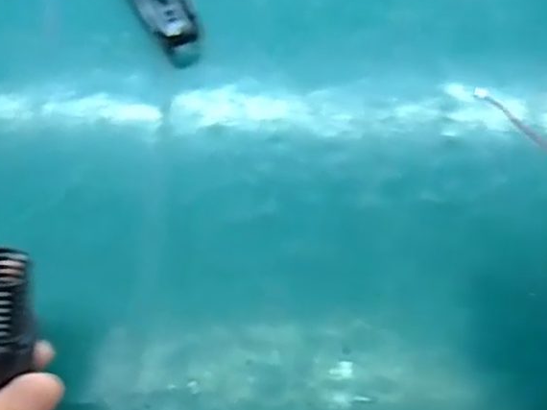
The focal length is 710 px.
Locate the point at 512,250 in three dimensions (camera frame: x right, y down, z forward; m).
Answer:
(0.131, 0.025, 0.408)

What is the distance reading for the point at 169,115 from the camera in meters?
0.410

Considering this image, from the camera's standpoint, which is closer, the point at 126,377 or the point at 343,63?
the point at 126,377

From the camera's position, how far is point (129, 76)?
420 mm

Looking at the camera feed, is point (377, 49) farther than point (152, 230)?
Yes

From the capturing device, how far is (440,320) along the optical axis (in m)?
0.393

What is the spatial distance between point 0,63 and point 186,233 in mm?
154

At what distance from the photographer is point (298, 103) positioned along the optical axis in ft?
1.370

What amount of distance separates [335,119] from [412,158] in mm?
49

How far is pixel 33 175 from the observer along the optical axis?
1.288 ft

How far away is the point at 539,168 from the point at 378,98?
100mm

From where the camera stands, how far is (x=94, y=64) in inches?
16.53

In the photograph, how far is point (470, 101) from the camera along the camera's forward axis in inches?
17.04

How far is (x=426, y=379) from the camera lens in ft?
1.251

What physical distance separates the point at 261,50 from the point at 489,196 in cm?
15.7

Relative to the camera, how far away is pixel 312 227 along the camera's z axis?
0.398 meters

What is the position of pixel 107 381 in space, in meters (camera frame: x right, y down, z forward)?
(-0.086, 0.092, 0.360)

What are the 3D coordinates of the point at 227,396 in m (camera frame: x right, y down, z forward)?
(-0.024, 0.098, 0.361)

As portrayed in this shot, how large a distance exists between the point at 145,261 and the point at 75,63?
0.432 ft

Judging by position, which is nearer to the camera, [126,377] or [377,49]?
[126,377]
